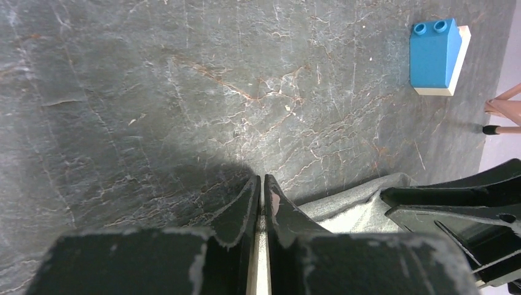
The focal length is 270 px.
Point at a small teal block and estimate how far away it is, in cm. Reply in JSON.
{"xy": [435, 36], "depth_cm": 23.0}
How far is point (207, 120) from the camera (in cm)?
12.6
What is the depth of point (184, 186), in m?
0.124
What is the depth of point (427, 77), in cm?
25.0
